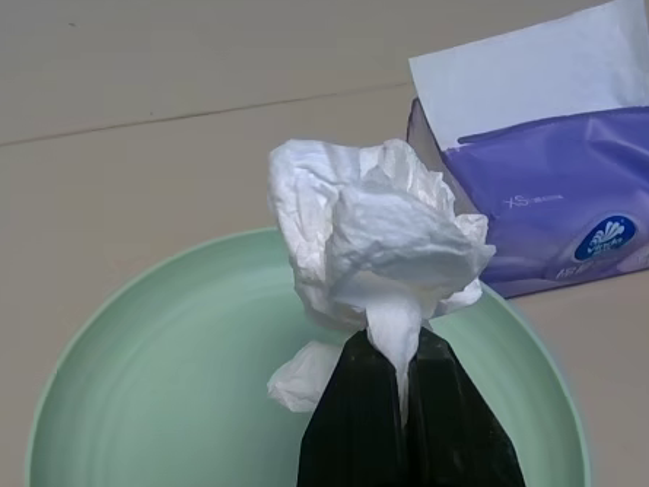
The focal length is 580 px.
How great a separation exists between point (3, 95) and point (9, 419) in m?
0.26

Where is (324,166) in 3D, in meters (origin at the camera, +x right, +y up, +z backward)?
(0.000, 0.017, -0.127)

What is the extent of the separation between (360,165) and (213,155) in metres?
0.24

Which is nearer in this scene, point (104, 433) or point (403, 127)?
point (104, 433)

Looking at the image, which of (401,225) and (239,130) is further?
(239,130)

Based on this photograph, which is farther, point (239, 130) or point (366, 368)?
point (239, 130)

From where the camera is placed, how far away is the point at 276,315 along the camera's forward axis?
0.818 feet

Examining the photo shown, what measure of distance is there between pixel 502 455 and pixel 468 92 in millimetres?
203

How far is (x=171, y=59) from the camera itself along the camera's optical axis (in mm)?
429

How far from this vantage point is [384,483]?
0.07m

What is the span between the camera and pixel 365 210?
0.10 m

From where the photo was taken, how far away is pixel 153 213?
0.31 metres

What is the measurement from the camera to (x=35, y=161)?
0.34 meters

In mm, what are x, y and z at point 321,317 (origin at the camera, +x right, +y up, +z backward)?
(0, -16, -121)

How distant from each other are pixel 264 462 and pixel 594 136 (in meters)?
0.20

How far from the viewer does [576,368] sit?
0.791 ft

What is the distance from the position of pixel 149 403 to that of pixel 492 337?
0.14 metres

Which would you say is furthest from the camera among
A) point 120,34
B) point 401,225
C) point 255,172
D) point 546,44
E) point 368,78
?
point 120,34

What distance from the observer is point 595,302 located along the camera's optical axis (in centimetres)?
26.6

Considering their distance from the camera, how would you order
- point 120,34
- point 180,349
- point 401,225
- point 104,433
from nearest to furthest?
point 401,225 < point 104,433 < point 180,349 < point 120,34

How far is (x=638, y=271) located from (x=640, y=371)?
0.198 ft

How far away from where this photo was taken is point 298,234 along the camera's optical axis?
0.12m

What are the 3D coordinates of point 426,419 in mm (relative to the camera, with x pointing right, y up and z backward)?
(15, -26, -83)
